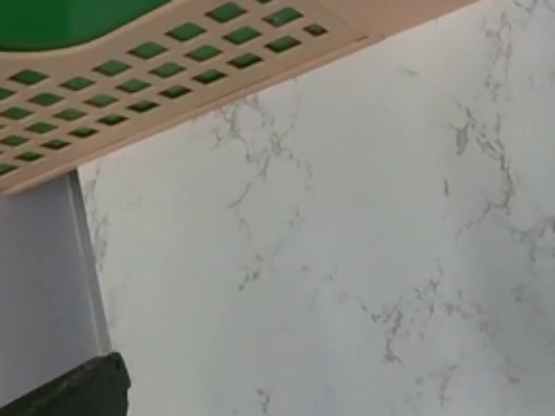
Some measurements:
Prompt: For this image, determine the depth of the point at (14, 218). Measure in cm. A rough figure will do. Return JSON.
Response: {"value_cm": 47}

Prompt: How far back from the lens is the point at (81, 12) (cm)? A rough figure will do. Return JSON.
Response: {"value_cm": 30}

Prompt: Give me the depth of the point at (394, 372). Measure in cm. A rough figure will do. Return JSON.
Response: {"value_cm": 32}

